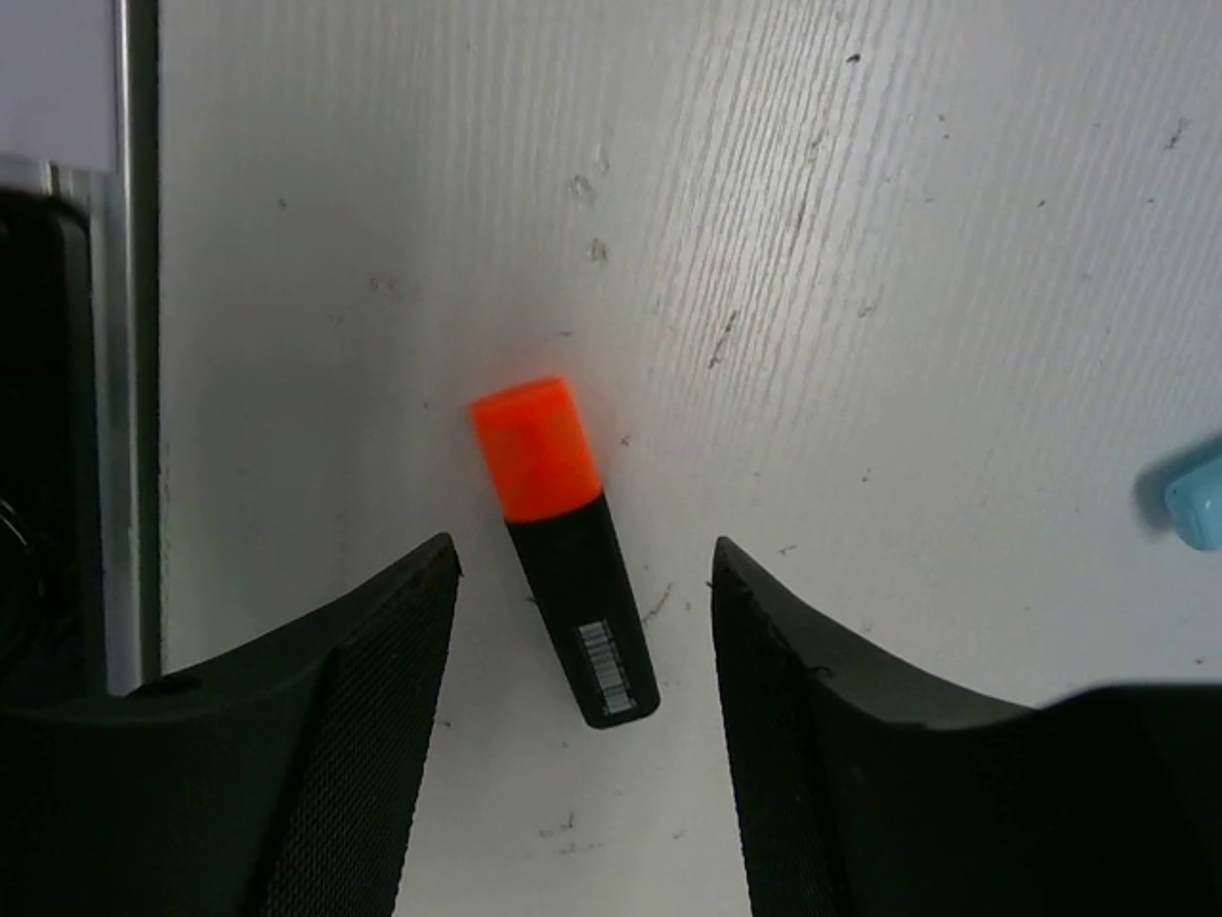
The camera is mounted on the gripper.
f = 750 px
the orange-ended highlighter @ [527, 425] aperture needed: 2.5 cm
the orange-ended highlighter @ [527, 425] to the light blue highlighter @ [1186, 511] straight line: 18.6 cm
